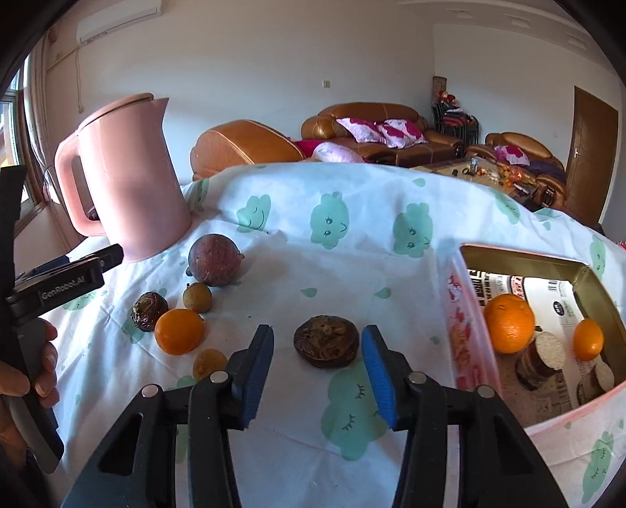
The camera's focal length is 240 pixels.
### For the wrinkled brown fruit @ x=326, y=341 and the spot at x=242, y=83, which is farther from the camera?
the spot at x=242, y=83

### What is the distance between the camera and the spot at x=230, y=229?
10.8 inches

### Determine whether the tin box @ x=466, y=321 or the spot at x=283, y=109 is closer to the camera.
the tin box @ x=466, y=321

### The spot at x=454, y=222 vs the spot at x=477, y=133, which is nearer the lens?
the spot at x=454, y=222

### Compute the norm of the vector from the wrinkled brown fruit @ x=326, y=341 to the tin box @ x=466, y=321.
3.6 inches

### What distance is the spot at x=346, y=326 from the camera at?
6.0 inches

### How far does the spot at x=164, y=205 lie from the point of view of this shot?
10.5 inches

